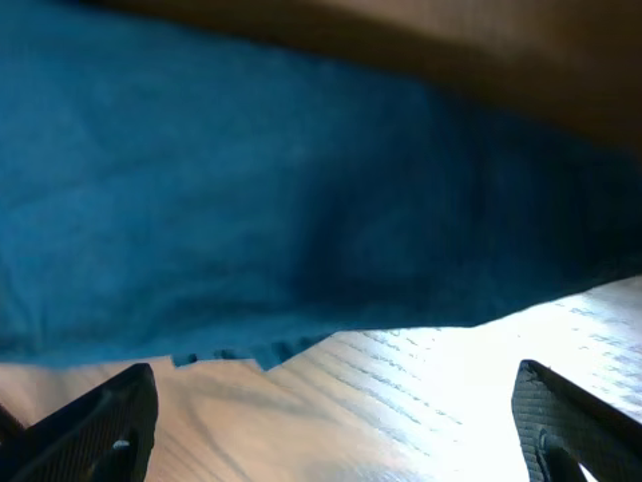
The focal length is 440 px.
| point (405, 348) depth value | 14.8 centimetres |
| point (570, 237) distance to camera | 10.7 centimetres |
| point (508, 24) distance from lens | 10.5 centimetres |
